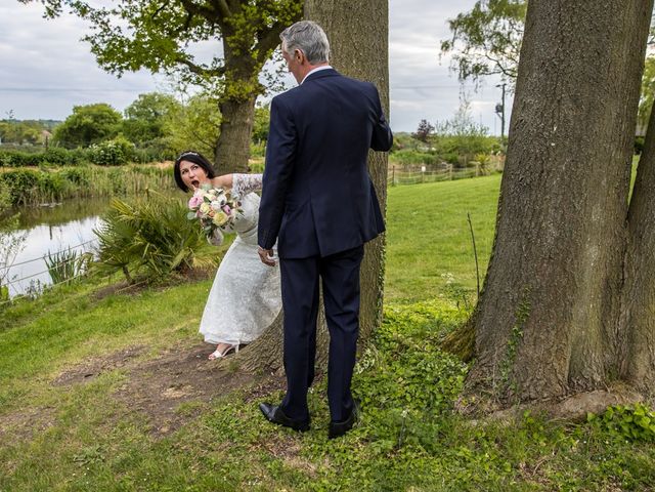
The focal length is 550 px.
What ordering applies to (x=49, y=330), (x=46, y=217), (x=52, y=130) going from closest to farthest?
(x=49, y=330)
(x=46, y=217)
(x=52, y=130)

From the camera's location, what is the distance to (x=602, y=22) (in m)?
2.99

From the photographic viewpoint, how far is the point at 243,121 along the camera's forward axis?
14023 mm

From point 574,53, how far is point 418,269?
17.9 feet

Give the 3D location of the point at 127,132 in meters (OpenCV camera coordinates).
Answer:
(-20.83, -11.77, 57.06)

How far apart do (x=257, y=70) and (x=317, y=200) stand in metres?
11.0

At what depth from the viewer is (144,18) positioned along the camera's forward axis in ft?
42.8

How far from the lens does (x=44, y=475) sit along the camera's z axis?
124 inches

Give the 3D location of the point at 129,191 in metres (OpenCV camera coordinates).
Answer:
(-8.01, -2.21, 22.17)

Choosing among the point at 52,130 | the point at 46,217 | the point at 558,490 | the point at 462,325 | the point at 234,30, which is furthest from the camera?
the point at 52,130

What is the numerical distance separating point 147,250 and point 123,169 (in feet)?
74.3

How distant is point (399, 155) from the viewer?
1927 inches

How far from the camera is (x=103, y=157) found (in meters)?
37.3

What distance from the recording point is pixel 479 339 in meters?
3.55

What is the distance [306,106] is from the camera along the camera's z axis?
2.87m

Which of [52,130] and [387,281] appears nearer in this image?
[387,281]

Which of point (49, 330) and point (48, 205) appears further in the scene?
point (48, 205)

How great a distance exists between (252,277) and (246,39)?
32.1 feet

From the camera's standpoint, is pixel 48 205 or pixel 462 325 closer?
pixel 462 325

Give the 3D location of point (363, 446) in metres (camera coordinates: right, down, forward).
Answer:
(0.21, 1.16, 3.18)

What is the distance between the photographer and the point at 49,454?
336cm

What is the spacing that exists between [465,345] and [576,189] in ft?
4.19

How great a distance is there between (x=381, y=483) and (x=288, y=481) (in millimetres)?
497
